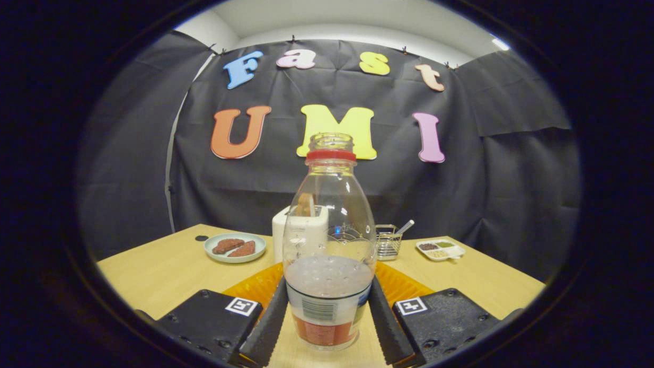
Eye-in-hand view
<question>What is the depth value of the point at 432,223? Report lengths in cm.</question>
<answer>~71.0cm.</answer>
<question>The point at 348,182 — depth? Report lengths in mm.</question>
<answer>~100mm.</answer>
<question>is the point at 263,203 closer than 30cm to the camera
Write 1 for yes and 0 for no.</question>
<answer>0</answer>
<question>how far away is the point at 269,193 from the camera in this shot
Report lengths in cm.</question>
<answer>~70.1cm.</answer>
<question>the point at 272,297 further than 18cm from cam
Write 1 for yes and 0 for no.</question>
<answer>0</answer>
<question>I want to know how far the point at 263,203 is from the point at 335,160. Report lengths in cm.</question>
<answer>~67.0cm.</answer>
